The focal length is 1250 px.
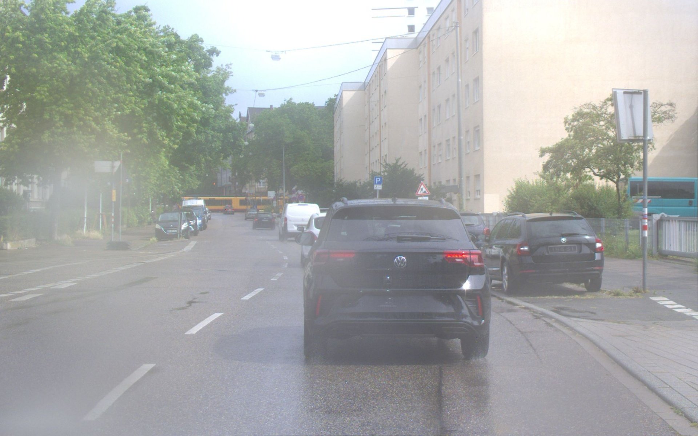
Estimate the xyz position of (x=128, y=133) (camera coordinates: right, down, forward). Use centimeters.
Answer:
(-843, -307, 4811)

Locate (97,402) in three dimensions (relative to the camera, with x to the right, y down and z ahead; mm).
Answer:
(-1860, 1397, 9291)

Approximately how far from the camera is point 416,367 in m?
11.0

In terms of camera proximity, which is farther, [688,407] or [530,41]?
[530,41]

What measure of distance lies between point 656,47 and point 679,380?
61444 millimetres

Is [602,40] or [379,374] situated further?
[602,40]

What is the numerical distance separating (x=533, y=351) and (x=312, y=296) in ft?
9.75

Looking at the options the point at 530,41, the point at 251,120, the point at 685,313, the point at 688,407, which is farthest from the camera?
the point at 251,120

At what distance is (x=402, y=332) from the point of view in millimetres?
11010

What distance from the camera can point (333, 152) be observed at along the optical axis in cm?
1106

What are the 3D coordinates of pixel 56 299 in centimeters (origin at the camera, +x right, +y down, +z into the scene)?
(-464, 136, 1989)

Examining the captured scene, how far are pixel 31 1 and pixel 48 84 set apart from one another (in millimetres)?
4652

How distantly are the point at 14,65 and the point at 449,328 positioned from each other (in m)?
40.7

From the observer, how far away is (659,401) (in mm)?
9141

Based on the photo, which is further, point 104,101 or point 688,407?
point 104,101

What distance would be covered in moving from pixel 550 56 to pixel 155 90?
2598cm

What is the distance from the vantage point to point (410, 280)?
35.8ft

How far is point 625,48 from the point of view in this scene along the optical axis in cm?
6887

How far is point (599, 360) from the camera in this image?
1166 centimetres

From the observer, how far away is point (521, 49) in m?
68.6

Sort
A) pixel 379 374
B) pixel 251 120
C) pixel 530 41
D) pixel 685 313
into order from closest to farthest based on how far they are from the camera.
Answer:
pixel 379 374
pixel 685 313
pixel 530 41
pixel 251 120

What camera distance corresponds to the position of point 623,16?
2705 inches

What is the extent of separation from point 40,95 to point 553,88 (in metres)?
31.0
